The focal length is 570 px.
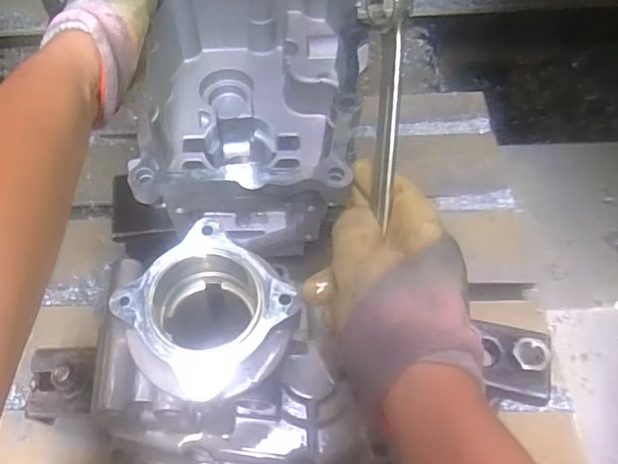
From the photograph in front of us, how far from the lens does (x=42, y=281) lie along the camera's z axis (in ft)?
0.868

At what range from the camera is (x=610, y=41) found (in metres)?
1.376

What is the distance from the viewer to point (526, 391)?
16.85 inches

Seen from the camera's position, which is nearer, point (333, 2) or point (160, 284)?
point (160, 284)

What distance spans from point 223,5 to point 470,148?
13.68 inches

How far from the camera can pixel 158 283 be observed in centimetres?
35.2

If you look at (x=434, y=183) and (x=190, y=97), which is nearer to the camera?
(x=190, y=97)

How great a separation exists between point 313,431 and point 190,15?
0.374m

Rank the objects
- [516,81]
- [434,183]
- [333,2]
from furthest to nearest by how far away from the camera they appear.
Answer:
1. [516,81]
2. [434,183]
3. [333,2]

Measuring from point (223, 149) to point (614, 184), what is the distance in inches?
19.63

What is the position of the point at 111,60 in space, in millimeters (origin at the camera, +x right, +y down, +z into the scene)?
(-137, -119, 379)

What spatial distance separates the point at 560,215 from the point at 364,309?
0.526 meters

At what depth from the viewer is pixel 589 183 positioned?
0.769 m

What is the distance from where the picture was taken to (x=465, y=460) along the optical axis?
264 millimetres

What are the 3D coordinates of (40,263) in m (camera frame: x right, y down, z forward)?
(-0.126, 0.015, 0.256)

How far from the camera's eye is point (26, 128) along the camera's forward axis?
27.9cm

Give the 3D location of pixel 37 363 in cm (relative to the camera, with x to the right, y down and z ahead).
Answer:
(-25.0, 12.2, 50.1)

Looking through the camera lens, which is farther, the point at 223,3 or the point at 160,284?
the point at 223,3

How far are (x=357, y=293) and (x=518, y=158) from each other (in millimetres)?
534

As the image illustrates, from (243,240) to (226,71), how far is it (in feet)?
0.559

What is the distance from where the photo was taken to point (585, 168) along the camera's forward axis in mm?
778

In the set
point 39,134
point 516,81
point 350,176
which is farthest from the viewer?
point 516,81

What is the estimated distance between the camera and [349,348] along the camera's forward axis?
30.8cm
